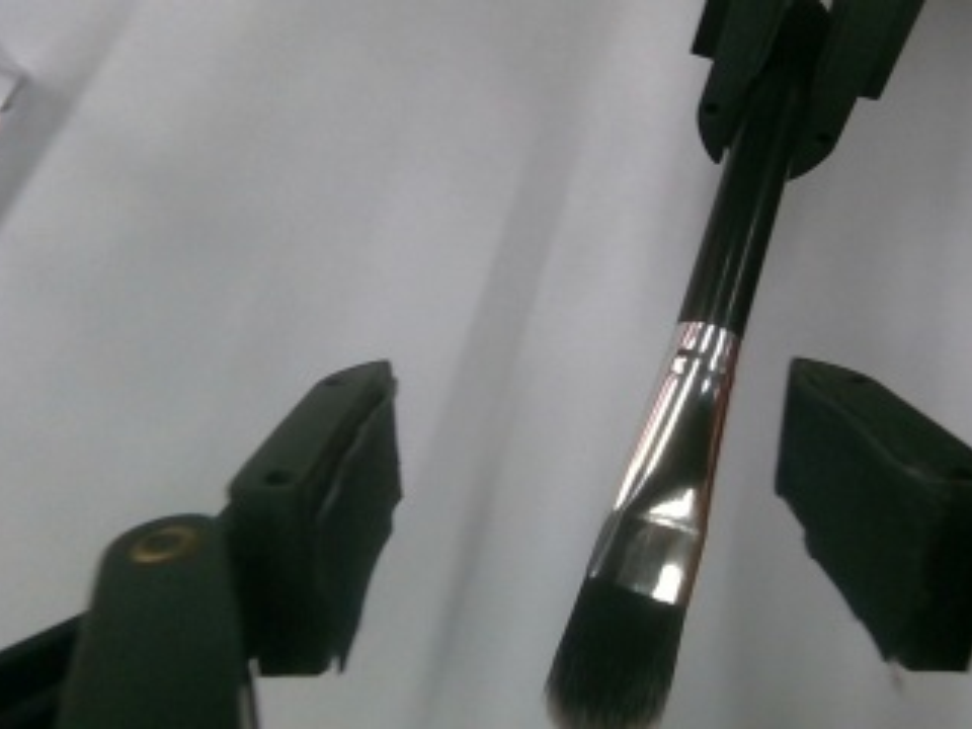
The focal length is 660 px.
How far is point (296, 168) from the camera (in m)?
0.20
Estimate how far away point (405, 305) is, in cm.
18.6
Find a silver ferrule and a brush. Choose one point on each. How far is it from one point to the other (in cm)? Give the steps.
Silver ferrule: pixel (648, 548), depth: about 10.6 cm
Brush: pixel (618, 651), depth: about 10.4 cm
Offset in the image plane: about 1.7 cm
Depth offset = 10.6 - 10.4 = 0.2 cm
Straight-line distance = sqrt(offset in the image plane^2 + depth offset^2) = sqrt(1.7^2 + 0.2^2) = 1.7 cm
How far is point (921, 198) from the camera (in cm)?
20.8
